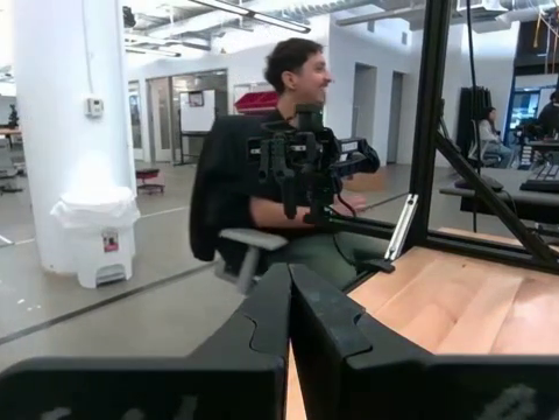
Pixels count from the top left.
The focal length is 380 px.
1. Which is the more faraway one, point (83, 142) or point (205, 32)? Tell me briefly.
That would be point (205, 32).
2. How far does the camera sit from point (73, 46)? Tell me briefly.
2.23 m.
3. How far off is point (32, 89) from whoever took this picture? Tell me briefly.
The camera is 2.24 m from point (32, 89).
4. Tell me how far into the scene point (5, 300) sits, measured from the camera. Tell me briefly.
Close to 2.27 m.
5. Estimate the distance from the camera to point (427, 25). Tell me briefly.
Estimated at 0.73 m.
6. Work out how far point (99, 146) is from the camera's viewpoint. Tell me briefly.
Estimated at 2.42 m.
